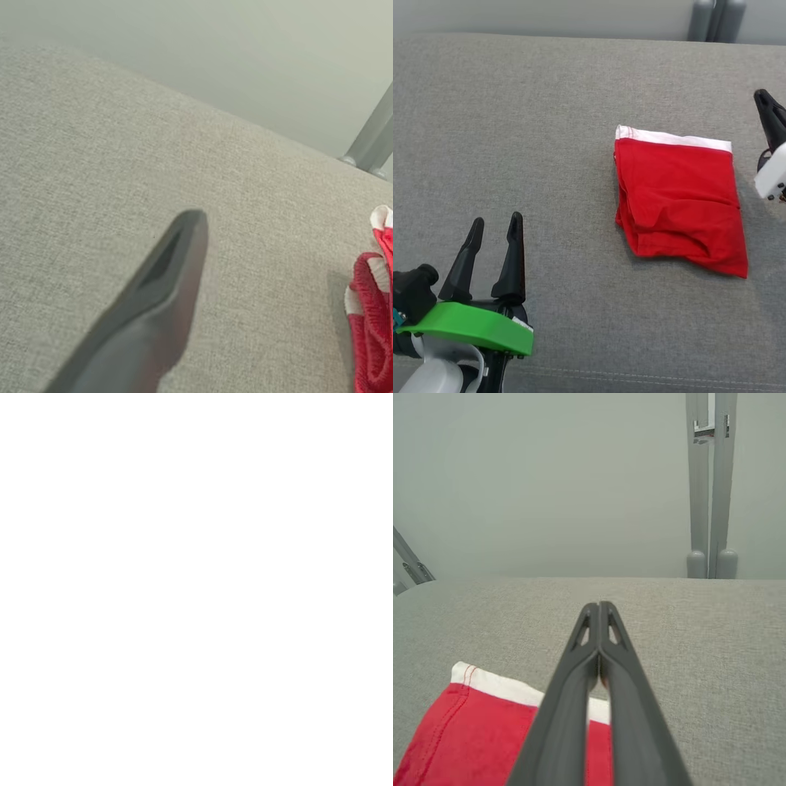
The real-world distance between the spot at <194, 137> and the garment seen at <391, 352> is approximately 24.4 centimeters.
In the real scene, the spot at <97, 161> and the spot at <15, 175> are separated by 5.5 centimeters, point to point.
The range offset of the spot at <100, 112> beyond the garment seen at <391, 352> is 14.9 centimeters.
